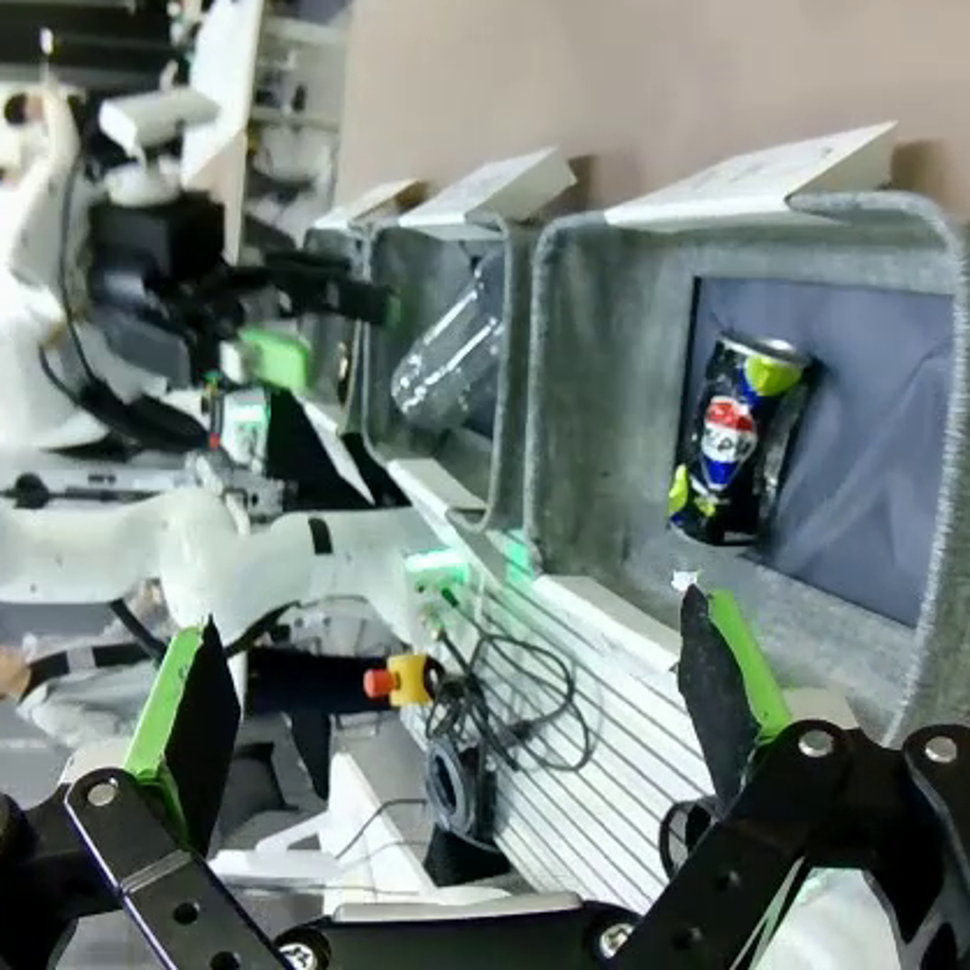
What's the biggest dimension of the Pepsi can? Answer: about 0.111 m
Range to the Pepsi can? Answer: about 0.412 m
